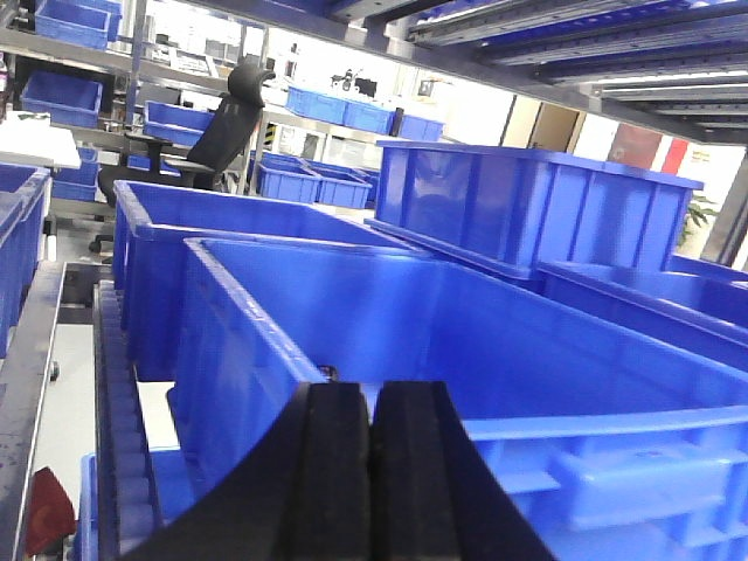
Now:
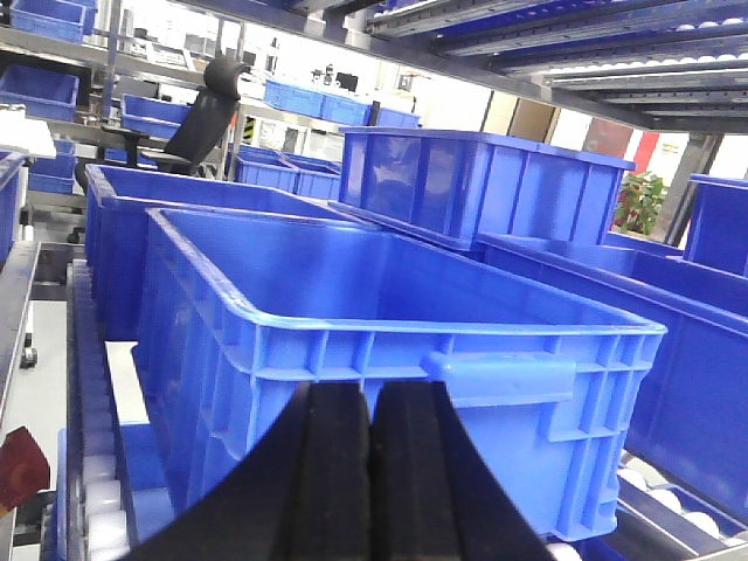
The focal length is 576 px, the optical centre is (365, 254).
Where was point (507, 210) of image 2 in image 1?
[568, 235]
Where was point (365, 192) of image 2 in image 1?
[405, 210]
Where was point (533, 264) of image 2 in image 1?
[606, 299]
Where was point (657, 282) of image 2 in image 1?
[728, 312]
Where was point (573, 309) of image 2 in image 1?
[686, 368]
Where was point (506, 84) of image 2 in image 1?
[552, 94]
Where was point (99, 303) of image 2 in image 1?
[131, 338]
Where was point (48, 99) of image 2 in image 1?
[72, 106]
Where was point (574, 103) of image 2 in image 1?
[624, 114]
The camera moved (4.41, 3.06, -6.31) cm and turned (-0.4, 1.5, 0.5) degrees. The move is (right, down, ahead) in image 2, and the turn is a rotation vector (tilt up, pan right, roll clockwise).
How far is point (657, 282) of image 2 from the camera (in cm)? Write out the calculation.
In image 1: (728, 312)
Lens distortion: small
With the camera's turn undone = (728, 312) rotated by (0.4, -1.5, -0.5) degrees = (708, 304)
Disparity in x = 708 − 657 = 51 px
Pixels from centre = 708 − 365 = 343 px
Depth = (focal length × move right − pixels from centre × move ahead) / disparity = (576 × 4.41 − 343 × (-6.31)) / 51 = (2540.16 − (-2164.33)) / 51 = 4704.49 / 51 = 92.2 cm
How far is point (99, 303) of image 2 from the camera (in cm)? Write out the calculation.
In image 1: (131, 338)
Lens distortion: small
With the camera's turn undone = (131, 338) rotated by (0.4, -1.5, -0.5) degrees = (114, 337)
Disparity in y = 337 − 303 = 34 px
Pixels from centre = 337 − 254 = 83 px
Depth = (focal length × move down − pixels from centre × move ahead) / disparity = (576 × 3.06 − 83 × (-6.31)) / 34 = (1762.56 − (-523.73)) / 34 = 2286.29 / 34 = 67.2 cm
